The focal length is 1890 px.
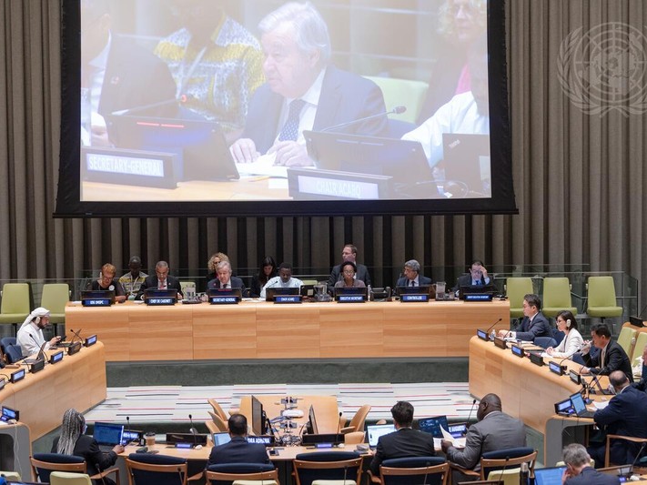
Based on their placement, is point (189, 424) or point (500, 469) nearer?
point (500, 469)

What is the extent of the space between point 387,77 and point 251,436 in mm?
13924

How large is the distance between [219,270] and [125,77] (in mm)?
4655

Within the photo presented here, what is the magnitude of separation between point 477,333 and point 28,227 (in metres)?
11.2

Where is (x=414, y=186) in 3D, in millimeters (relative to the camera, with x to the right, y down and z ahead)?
(1322, -820, 27455)

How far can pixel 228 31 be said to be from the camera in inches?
1086

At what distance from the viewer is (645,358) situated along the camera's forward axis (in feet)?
53.1

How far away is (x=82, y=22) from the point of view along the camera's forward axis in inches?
1077

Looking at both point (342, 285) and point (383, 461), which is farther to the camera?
point (342, 285)

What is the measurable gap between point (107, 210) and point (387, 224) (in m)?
5.67

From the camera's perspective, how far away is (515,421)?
14.3 meters

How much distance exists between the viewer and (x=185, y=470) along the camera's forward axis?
13670 mm

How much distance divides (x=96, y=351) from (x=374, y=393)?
3284mm

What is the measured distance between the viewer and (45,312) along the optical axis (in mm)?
21151

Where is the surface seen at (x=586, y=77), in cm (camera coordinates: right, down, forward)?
(430, -269, 3088)

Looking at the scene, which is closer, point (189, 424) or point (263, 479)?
point (263, 479)

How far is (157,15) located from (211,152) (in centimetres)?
215

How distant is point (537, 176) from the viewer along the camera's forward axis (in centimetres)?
3071

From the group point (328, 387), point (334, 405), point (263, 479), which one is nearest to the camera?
point (263, 479)

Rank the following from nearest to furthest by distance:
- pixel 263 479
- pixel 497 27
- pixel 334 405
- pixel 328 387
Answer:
1. pixel 263 479
2. pixel 334 405
3. pixel 328 387
4. pixel 497 27

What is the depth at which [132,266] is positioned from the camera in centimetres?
2546

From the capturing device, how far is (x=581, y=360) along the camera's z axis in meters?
19.2

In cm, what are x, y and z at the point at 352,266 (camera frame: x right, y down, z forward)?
(38, 31, 2438)
